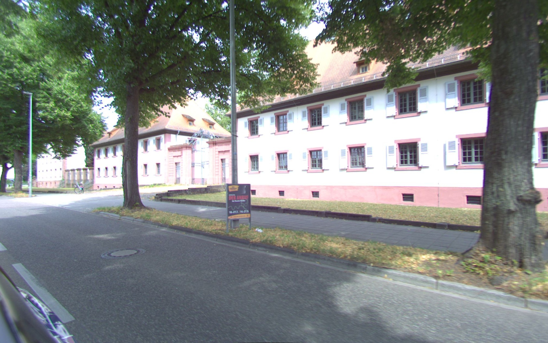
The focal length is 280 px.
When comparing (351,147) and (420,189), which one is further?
(351,147)

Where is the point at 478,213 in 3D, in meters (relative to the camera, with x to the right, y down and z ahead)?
(7.23, 1.44, 9.87)

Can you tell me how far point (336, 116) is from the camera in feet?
63.3

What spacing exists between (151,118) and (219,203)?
8.72m

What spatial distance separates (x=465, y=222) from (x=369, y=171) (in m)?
9.73

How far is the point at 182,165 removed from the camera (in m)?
31.6

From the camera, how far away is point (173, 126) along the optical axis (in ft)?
112

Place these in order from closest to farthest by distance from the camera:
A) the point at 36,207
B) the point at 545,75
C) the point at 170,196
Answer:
the point at 545,75, the point at 36,207, the point at 170,196

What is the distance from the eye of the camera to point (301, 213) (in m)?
9.97

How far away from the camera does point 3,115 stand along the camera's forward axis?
84.5ft

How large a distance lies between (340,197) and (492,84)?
15187mm

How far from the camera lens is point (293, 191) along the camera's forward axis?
21.4 meters

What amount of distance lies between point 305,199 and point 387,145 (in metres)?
5.78

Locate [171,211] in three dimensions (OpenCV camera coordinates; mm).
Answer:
(-3530, 1454, 10271)

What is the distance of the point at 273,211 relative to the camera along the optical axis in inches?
427

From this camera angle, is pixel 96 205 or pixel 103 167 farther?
pixel 103 167

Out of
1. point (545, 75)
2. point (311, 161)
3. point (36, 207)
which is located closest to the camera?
point (545, 75)

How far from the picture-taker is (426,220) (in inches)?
303

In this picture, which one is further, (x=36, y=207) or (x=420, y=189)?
(x=420, y=189)

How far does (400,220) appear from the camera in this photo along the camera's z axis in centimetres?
809

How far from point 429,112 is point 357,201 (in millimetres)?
6211

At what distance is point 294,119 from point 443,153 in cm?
1014

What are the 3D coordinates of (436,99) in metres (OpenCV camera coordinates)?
(9.09, -3.77, 15.55)
